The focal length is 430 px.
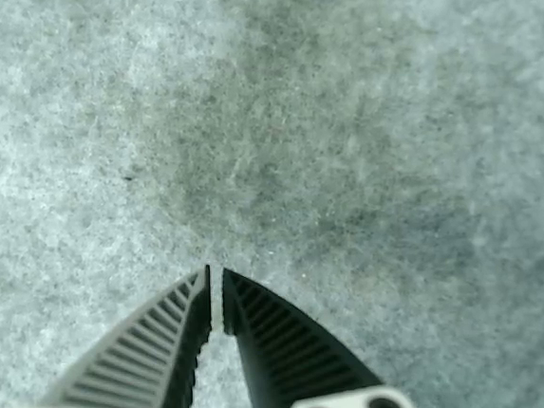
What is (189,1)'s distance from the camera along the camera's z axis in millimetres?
119

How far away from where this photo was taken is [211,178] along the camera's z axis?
0.126m

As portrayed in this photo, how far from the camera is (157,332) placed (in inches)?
3.65

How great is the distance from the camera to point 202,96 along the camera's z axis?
123mm

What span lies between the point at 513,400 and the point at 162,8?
0.491 ft

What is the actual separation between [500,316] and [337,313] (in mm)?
45

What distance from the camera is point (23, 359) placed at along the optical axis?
14.5cm

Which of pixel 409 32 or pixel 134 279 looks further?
pixel 134 279

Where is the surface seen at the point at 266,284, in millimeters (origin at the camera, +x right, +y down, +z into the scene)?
(-2, 24, 130)

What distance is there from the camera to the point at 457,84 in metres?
0.115

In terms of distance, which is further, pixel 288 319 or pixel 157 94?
pixel 157 94

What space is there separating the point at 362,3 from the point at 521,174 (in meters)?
0.061

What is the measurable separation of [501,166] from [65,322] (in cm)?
14.0

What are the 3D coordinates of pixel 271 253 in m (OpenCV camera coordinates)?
(0.000, 0.015, 0.128)

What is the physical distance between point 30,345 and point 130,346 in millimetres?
79

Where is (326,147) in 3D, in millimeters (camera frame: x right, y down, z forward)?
(15, -16, 121)

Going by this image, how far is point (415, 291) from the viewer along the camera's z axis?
125mm

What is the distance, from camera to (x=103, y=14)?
122 mm

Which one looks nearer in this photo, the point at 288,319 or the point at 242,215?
the point at 288,319

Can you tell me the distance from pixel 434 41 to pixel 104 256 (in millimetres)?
113

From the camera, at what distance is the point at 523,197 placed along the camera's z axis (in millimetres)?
118
